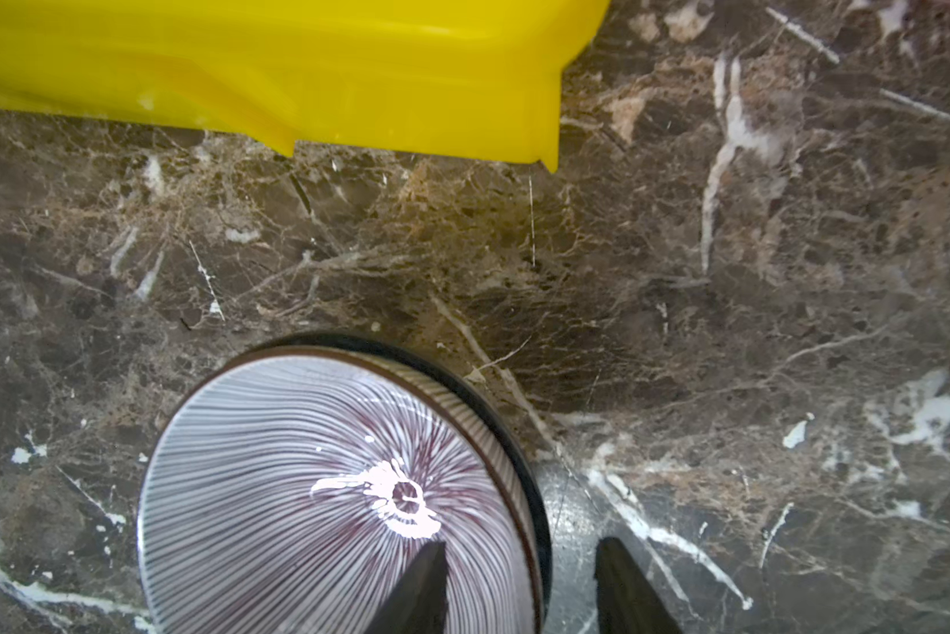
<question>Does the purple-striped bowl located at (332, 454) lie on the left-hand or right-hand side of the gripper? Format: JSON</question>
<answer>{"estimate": "left"}</answer>
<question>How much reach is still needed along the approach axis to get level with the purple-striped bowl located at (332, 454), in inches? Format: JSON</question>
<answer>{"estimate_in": 1.4}</answer>
